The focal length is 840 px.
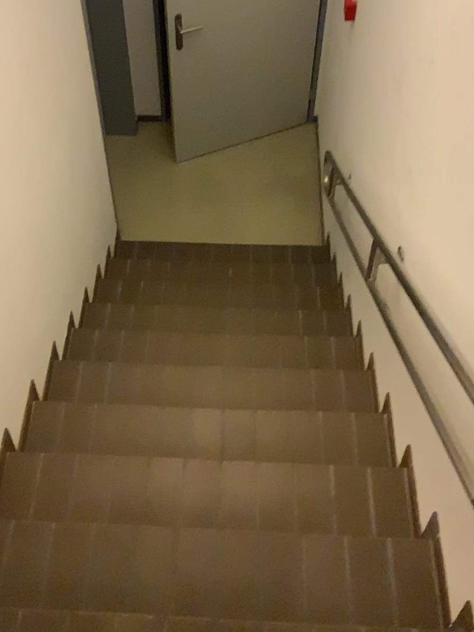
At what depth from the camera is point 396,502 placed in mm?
2456

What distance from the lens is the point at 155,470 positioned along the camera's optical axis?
8.37 feet

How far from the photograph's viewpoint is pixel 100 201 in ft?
13.8

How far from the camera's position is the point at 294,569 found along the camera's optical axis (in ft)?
7.12

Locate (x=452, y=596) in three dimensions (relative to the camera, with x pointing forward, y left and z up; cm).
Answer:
(194, -48, -62)

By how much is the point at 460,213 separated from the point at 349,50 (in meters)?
2.38

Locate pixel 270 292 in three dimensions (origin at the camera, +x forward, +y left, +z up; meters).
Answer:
(4.02, -0.16, 0.11)

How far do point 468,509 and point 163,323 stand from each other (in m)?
1.96

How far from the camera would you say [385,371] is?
9.41ft

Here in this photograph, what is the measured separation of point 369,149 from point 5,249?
1.60 m

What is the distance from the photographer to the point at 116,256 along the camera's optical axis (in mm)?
4457

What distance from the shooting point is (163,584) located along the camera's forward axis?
6.82ft

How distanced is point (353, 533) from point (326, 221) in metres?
2.58

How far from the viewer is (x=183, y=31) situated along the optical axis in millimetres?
4439

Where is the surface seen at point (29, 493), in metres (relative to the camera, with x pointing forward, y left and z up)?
(2.38, 0.58, -0.50)

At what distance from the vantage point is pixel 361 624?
199cm
